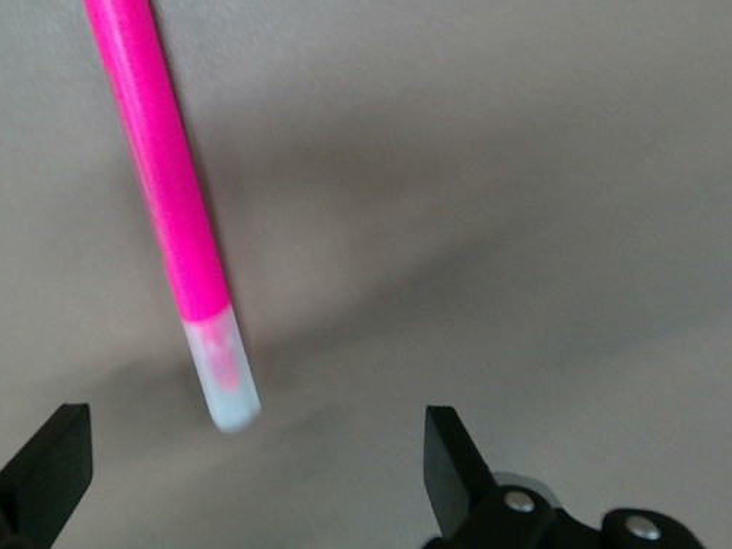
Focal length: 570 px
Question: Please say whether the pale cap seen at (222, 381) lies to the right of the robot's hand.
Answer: No

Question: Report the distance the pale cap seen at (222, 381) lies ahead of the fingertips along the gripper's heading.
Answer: 0.7 cm

